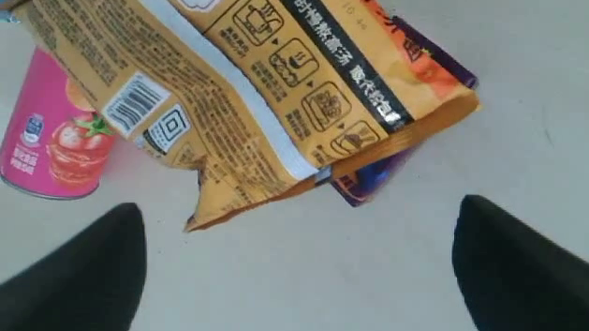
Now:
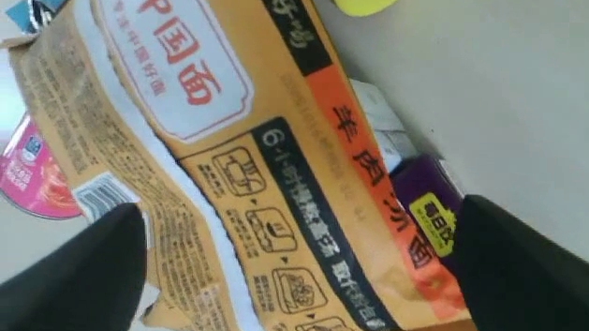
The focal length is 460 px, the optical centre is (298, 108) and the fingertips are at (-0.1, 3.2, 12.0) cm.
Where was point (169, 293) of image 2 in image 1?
[218, 154]
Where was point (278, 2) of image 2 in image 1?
out of view
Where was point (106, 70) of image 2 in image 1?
out of view
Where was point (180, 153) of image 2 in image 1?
[203, 25]
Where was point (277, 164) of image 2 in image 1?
out of view
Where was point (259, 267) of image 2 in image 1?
[290, 104]
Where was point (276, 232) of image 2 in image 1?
[298, 62]
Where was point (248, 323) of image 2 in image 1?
[290, 159]
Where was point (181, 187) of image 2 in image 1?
[207, 60]
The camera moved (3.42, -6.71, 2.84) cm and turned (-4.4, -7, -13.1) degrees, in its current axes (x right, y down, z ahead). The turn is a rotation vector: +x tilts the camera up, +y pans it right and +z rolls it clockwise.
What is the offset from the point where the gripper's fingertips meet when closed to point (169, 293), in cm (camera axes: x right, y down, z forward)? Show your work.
In image 1: (218, 154)
Lens distortion: small
Corrected for the turn = (218, 154) rotated by (4.4, 7, 13.1) degrees = (271, 106)
Disparity in y = 106 - 293 = -187 px
Pixels from centre = 106 - 108 = -2 px
Depth = (focal length * move down - pixels from centre * move ahead) / disparity = (460 * (-6.71) - (-2) * 2.84) / (-187) = (-3086.6 - (-5.68)) / (-187) = -3080.92 / (-187) = 16.5 cm
Right of the camera ~ -4.5 cm
Down from the camera ~ 6.5 cm
From the fingertips = (right, down, depth) - fingertips = (-4.5, 6.5, 16.5) - (-0.1, 3.2, 12.0) = (-4.4, 3.3, 4.5) cm
Would closing now pinch that exact spot? no
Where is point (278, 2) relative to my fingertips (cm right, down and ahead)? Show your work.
In image 1: out of view, so can't triangulate
Estimated depth ~ 13.7 cm
Right of the camera = (x - centre x) * depth / focal length = (278 - 298) * 13.7 / 460 = -0.6 cm
Down from the camera = (y - centre y) * depth / focal length = (2 - 108) * 13.7 / 460 = -3.2 cm
From the fingertips = (right, down, depth) - fingertips = (-0.6, -3.2, 13.7) - (-0.1, 3.2, 12.0) = (-0.5, -6.4, 1.7) cm
Would closing now pinch that exact spot? no
